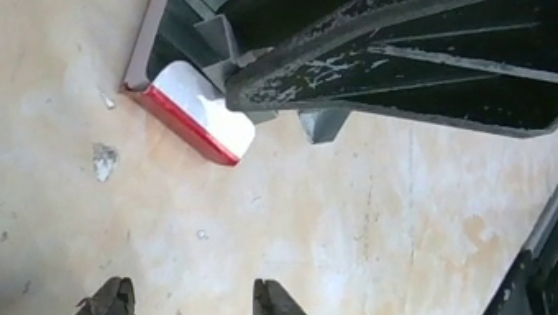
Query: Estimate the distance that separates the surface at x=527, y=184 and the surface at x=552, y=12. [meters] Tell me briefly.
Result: The distance separating the surface at x=527, y=184 and the surface at x=552, y=12 is roughly 0.294 m.
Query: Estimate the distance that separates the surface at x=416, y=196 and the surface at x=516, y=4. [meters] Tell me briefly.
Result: The distance separating the surface at x=416, y=196 and the surface at x=516, y=4 is roughly 0.158 m.
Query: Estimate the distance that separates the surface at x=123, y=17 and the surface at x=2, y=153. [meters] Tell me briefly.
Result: The distance separating the surface at x=123, y=17 and the surface at x=2, y=153 is roughly 0.050 m.
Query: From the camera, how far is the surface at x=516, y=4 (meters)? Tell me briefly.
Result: From where the picture was taken, the surface at x=516, y=4 is about 0.157 m away.
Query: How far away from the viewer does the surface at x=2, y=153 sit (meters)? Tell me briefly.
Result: Relative to the camera, the surface at x=2, y=153 sits at a depth of 0.141 m.
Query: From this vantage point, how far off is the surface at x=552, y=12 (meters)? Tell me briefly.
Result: Looking through the camera, the surface at x=552, y=12 is about 0.162 m away.
